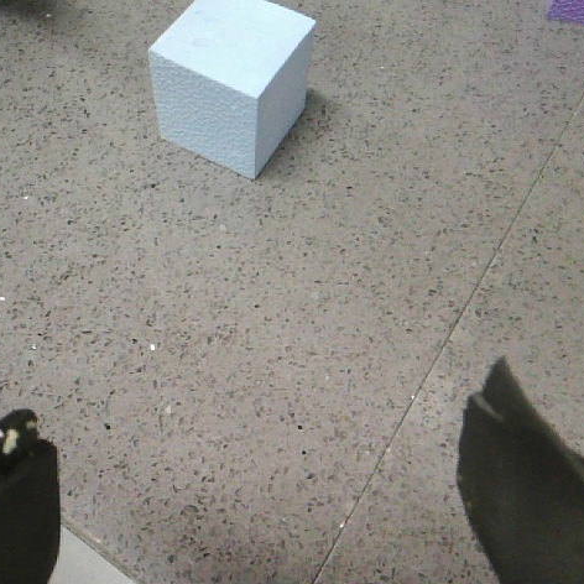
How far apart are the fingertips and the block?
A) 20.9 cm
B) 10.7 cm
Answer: A
